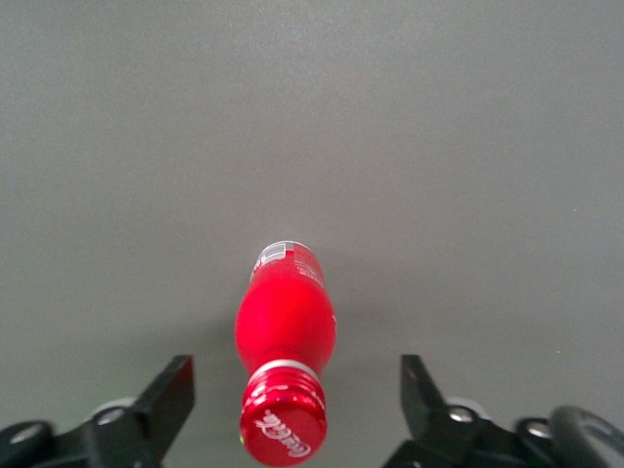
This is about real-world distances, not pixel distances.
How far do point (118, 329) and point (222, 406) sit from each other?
105 millimetres

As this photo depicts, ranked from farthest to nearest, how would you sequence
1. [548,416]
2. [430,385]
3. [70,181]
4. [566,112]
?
[548,416]
[566,112]
[70,181]
[430,385]

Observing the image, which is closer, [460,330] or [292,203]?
[292,203]

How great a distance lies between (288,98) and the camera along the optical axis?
27.4 centimetres

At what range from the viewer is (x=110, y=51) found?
256 mm

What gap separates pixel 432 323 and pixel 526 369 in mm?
102

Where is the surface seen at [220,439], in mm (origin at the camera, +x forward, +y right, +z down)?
(316, -81, 174)

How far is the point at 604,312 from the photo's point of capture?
331 millimetres

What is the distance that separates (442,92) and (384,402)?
26.0cm

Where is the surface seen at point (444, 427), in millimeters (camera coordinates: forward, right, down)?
(91, 31, 47)

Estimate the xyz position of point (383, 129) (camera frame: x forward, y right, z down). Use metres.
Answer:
(0.285, 0.051, -0.080)

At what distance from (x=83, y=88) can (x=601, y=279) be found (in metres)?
0.44

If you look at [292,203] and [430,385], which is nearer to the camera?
[430,385]

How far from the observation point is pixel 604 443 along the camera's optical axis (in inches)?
11.43

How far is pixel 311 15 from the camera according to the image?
0.27m

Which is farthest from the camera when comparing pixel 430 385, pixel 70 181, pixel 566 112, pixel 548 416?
pixel 548 416

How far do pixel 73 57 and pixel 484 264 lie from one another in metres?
0.34

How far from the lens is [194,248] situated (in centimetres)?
28.7

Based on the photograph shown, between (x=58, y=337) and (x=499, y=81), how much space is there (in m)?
0.40

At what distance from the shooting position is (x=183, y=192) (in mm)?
279

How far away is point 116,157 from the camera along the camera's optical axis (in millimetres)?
270

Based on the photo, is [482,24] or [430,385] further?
[482,24]

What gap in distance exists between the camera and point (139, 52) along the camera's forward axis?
0.848ft
